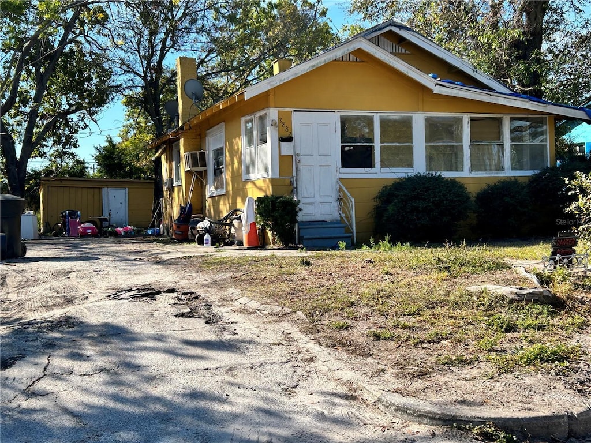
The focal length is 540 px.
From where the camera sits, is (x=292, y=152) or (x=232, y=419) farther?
(x=292, y=152)

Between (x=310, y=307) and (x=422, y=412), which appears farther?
(x=310, y=307)

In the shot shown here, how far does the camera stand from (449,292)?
6.01 metres

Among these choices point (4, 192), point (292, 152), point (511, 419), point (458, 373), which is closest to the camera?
point (511, 419)

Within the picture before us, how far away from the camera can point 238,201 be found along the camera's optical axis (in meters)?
13.7

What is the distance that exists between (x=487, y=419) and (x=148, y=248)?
10.5 m

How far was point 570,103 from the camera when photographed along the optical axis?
17.9 meters

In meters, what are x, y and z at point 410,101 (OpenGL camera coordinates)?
(2.84, 2.95, -13.36)

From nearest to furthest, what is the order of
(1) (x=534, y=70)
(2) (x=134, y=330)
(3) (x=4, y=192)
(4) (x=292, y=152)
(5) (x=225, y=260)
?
1. (2) (x=134, y=330)
2. (5) (x=225, y=260)
3. (4) (x=292, y=152)
4. (1) (x=534, y=70)
5. (3) (x=4, y=192)

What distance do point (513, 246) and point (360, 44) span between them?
5.68m

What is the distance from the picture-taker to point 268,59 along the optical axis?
25719 mm

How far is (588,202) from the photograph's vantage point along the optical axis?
6.33 meters

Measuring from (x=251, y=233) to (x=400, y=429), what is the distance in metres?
8.46

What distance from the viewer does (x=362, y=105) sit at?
12984mm

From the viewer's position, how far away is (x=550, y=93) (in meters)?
18.0

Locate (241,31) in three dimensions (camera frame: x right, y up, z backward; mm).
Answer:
(-2435, 8580, -24453)

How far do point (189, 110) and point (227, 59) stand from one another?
9575mm

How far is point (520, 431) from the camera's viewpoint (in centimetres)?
331

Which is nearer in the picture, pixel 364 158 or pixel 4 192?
pixel 364 158

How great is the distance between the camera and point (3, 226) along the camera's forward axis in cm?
1008

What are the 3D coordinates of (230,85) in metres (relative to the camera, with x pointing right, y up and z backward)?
(-3.10, 6.52, -25.91)

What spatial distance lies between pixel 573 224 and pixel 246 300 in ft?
32.0

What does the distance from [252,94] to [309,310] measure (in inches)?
271
